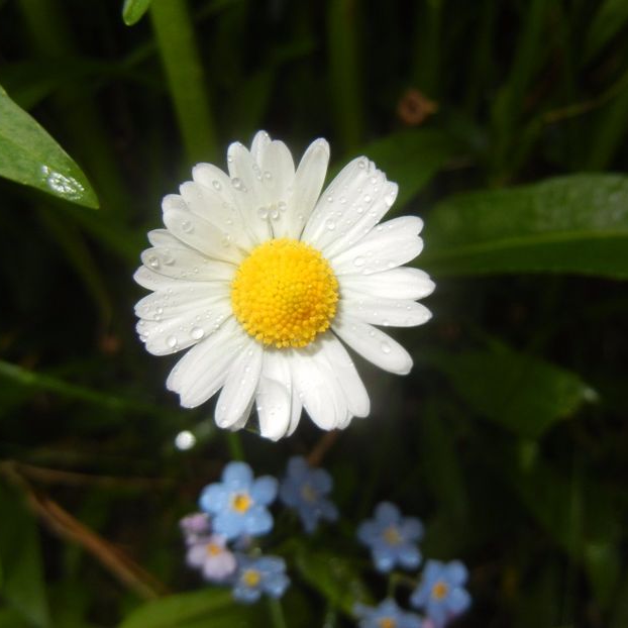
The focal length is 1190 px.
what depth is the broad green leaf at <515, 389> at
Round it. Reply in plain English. The camera is 13 centimetres from the broad green leaf at <515, 389>.
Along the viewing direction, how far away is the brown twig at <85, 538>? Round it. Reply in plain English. About 14 centimetres from the camera.
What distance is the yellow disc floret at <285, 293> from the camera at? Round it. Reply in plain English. Approximately 11 centimetres.
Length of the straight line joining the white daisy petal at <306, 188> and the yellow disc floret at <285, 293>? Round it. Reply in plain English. I'd say 1 centimetre.
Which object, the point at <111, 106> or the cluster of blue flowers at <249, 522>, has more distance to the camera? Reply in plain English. Probably the point at <111, 106>.
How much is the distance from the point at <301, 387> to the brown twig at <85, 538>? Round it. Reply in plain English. Around 5 centimetres.
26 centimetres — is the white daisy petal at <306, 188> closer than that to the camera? Yes
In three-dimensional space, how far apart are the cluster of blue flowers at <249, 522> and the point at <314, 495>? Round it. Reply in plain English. 1 centimetre or so.
